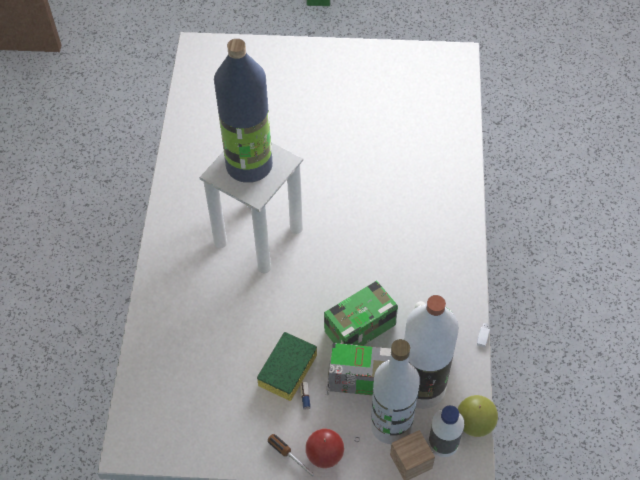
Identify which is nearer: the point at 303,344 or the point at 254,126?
the point at 254,126

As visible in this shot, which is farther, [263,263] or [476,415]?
[263,263]

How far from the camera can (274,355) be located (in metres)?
1.890

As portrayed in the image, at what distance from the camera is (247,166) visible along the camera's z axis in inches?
72.22

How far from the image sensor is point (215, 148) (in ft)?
7.250

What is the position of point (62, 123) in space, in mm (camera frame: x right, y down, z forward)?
(-819, -371, 3238)

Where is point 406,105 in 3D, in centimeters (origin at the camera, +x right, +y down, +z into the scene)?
(19.3, -30.0, 227.3)

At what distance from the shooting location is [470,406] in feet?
5.898

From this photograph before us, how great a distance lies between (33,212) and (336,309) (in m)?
1.468

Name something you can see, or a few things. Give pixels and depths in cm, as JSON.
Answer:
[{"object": "box", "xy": [355, 367], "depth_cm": 183.0}]

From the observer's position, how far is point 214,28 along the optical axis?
136.42 inches

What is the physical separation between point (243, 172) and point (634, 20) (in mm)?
2115

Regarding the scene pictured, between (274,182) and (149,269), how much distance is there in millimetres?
348

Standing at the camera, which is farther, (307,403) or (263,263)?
(263,263)

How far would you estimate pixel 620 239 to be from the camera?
9.757ft

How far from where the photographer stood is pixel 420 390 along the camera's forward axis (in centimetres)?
180.5

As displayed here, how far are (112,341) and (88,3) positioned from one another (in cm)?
134.4

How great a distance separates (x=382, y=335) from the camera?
1.952m
